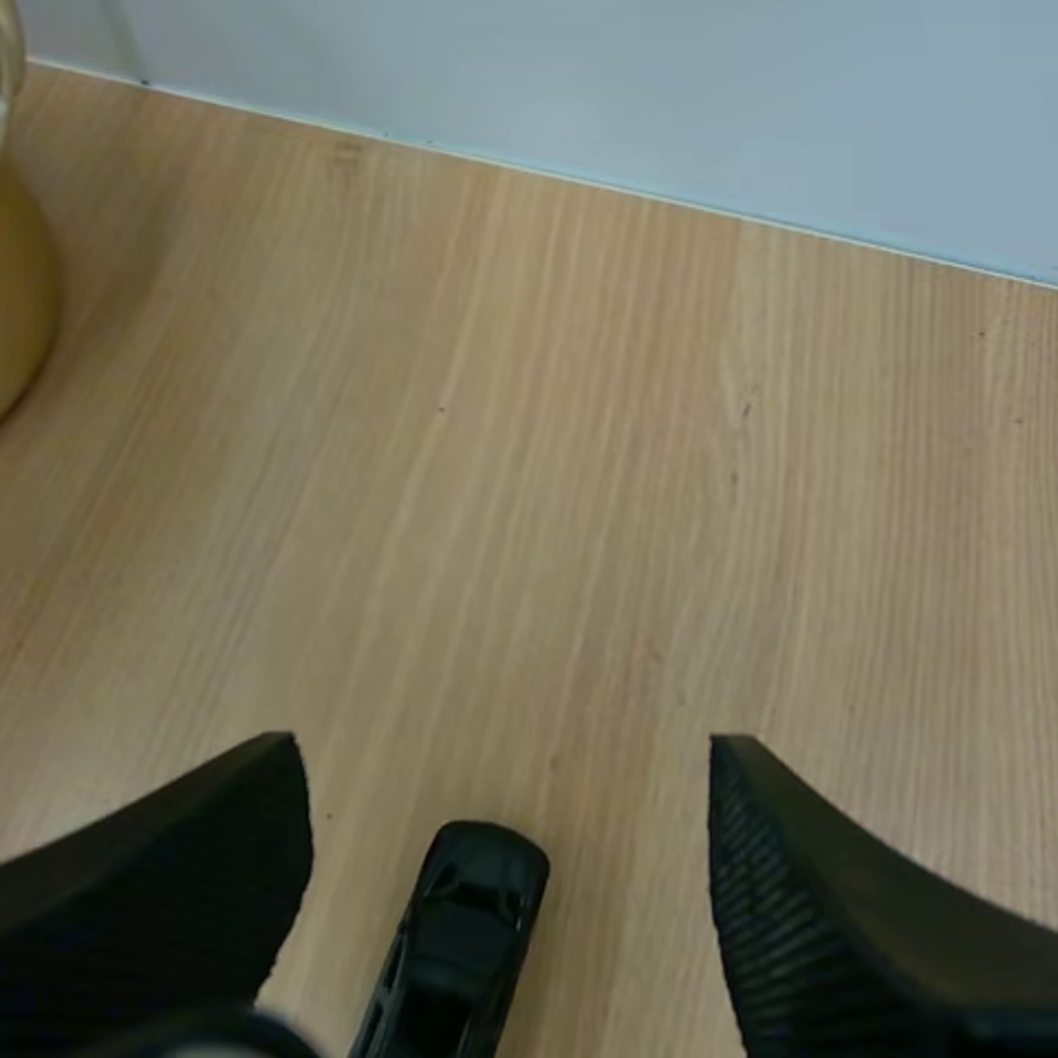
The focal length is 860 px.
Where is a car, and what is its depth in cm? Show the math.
Pixel: (455, 937)
Endpoints: (398, 931), (518, 976)
Size in the image = sqrt((518 - 398)^2 + (976 - 931)^2) = 128 px
Actual size: about 2.6 cm
Distance from the camera = focal length * actual size / size in the image = 860 * 2.6 / 128 = 17.5 cm
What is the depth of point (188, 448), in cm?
23.3
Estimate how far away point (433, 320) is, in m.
0.256
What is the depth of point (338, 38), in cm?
25.1
